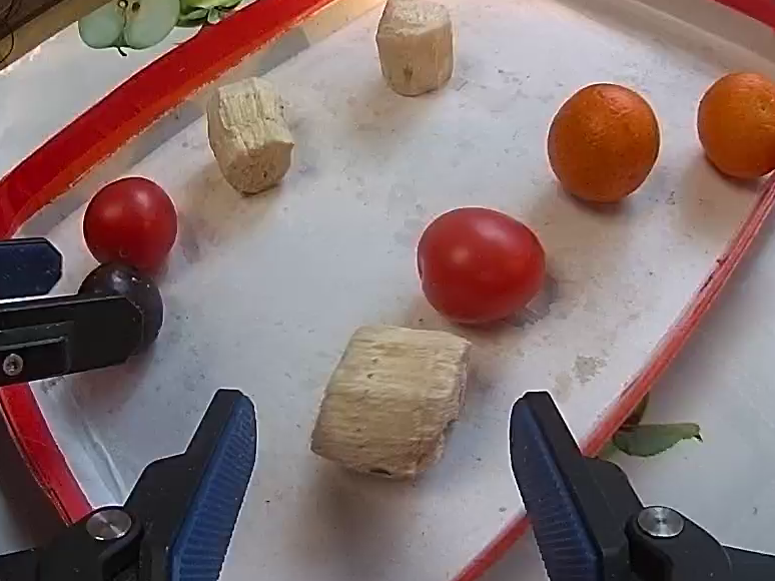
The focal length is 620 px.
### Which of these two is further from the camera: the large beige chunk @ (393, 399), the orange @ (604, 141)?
The orange

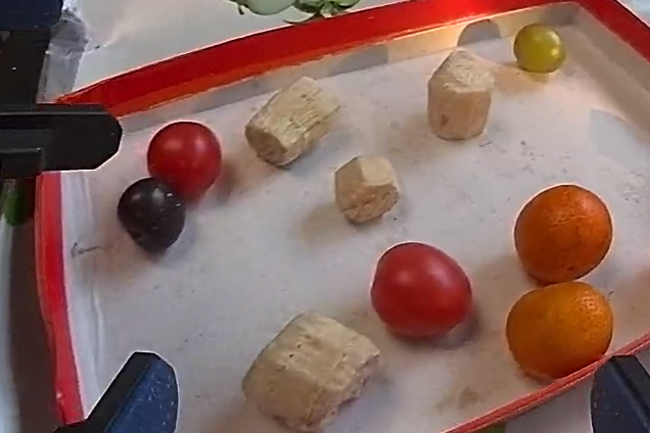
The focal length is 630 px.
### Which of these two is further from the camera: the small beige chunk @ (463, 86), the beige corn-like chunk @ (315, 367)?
The small beige chunk

